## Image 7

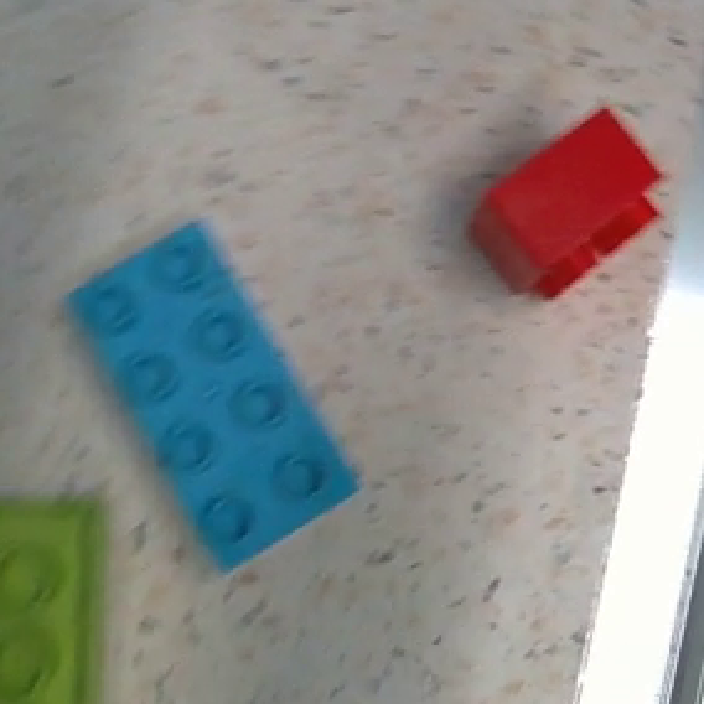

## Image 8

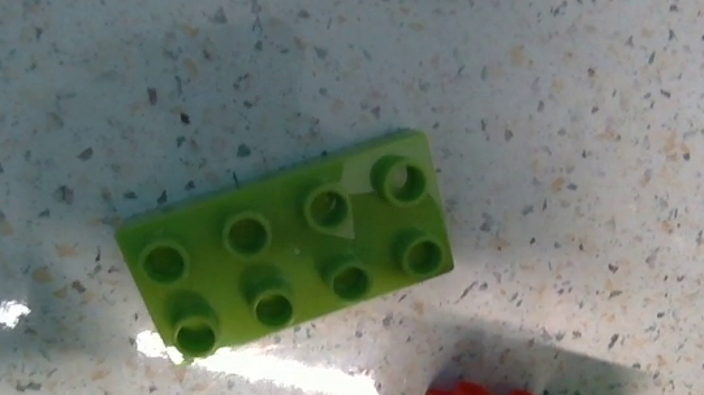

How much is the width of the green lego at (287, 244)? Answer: 3 cm
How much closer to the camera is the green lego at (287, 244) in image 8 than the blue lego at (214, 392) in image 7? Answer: 9 cm
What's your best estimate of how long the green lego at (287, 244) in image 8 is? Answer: 6 cm
